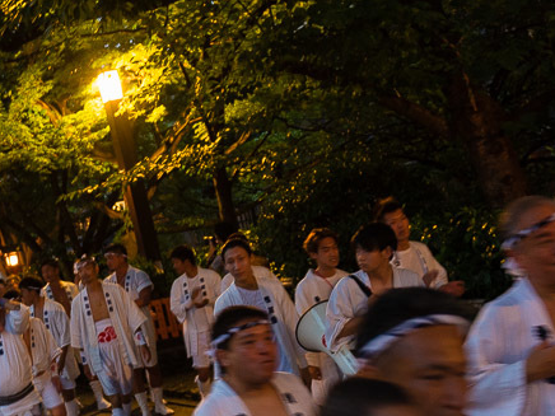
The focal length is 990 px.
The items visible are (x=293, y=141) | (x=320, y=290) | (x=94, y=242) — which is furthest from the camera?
(x=94, y=242)

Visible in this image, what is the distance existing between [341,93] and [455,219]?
187 centimetres

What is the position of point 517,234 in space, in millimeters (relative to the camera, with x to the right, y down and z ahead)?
(949, 118, 4185)

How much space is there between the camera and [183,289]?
34.4 feet

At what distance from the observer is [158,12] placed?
1102cm

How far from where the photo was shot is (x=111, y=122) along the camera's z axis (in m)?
12.4

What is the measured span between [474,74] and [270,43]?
1878mm

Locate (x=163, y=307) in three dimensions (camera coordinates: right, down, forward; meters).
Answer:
(-1.88, 1.64, 16.25)

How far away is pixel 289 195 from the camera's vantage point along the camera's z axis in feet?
47.3

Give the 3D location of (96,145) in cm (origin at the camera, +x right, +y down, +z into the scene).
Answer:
(-352, -122, 1913)

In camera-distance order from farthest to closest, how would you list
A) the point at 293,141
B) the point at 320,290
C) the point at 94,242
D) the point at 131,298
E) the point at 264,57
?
the point at 94,242, the point at 293,141, the point at 131,298, the point at 264,57, the point at 320,290

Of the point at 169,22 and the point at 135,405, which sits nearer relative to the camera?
the point at 169,22

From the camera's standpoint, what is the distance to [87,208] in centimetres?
2848

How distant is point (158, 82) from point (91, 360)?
3753 mm

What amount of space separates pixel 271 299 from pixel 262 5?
3161 millimetres

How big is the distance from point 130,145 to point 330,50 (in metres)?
4.00

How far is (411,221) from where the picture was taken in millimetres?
12217

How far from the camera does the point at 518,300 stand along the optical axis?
4.27 metres

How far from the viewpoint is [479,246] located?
1056 cm

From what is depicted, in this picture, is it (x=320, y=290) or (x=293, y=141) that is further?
(x=293, y=141)

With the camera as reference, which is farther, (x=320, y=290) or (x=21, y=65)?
(x=21, y=65)

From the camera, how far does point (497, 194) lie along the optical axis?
1001 cm

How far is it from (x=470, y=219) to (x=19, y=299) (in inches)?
218
